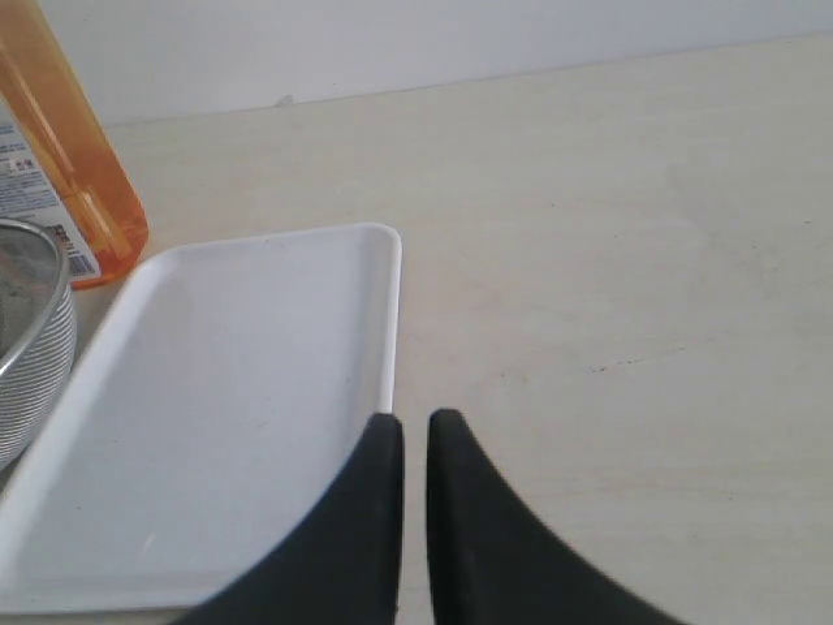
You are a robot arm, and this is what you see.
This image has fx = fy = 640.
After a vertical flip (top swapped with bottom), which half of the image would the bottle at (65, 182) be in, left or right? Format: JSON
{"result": "left"}
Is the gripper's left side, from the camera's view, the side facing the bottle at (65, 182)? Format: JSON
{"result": "yes"}
